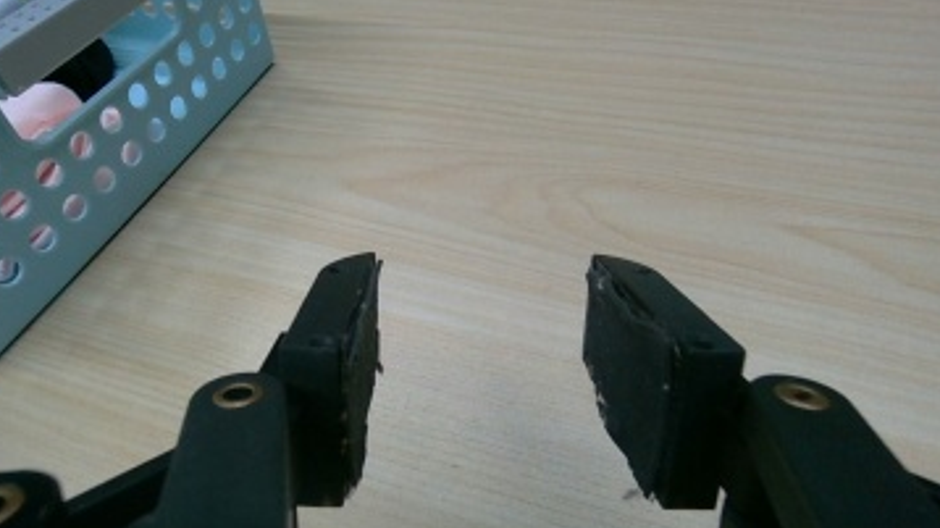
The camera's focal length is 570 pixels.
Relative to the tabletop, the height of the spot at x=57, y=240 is 18 millimetres.
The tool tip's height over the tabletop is 57 millimetres.
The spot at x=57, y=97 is 29 millimetres above the tabletop.
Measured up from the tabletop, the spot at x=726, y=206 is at 0 millimetres.
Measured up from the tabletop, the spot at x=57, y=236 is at 19 millimetres.
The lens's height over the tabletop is 149 millimetres.
